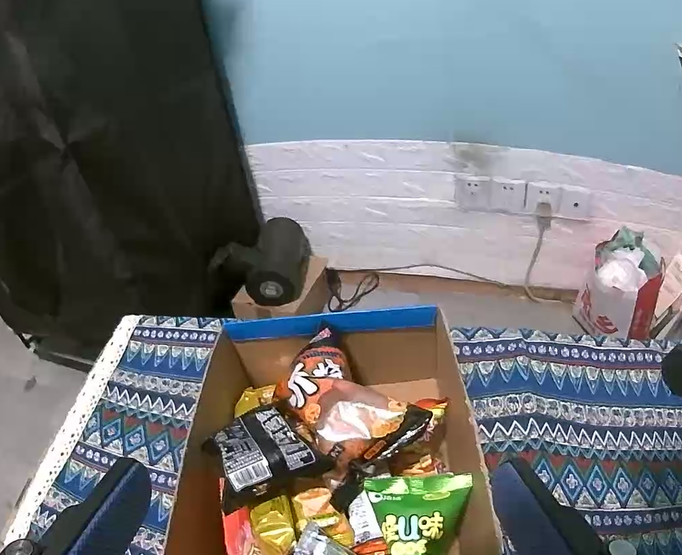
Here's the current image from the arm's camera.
- is the green bag near (418, 536) more distant from the lens than the cardboard box near (466, 426)
A) Yes
B) No
- B
- What's the depth of the surface at (637, 427) in this frame?
A) 54 centimetres
B) 38 centimetres
C) 78 centimetres
- B
- Is the woven cloth near (630, 426) nearer than 20 centimetres to the camera or not?
A) Yes
B) No
- B
- Which is nearer in depth, the surface at (369, 551) or the surface at (522, 421)?
A) the surface at (369, 551)
B) the surface at (522, 421)
- A
- Please tell me the depth of the surface at (201, 314) as seen from the camera.
A) 48 centimetres
B) 90 centimetres
- B
- Which one is deeper in the image, the surface at (410, 282) or the surface at (577, 508)?
A) the surface at (577, 508)
B) the surface at (410, 282)
- B
- Please tell me the depth of the surface at (287, 128) as seen from the camera.
A) 96 centimetres
B) 160 centimetres
- A
- Distance of the surface at (577, 508) relative to the cardboard box near (466, 426)?
A) 34 centimetres
B) 16 centimetres
- B
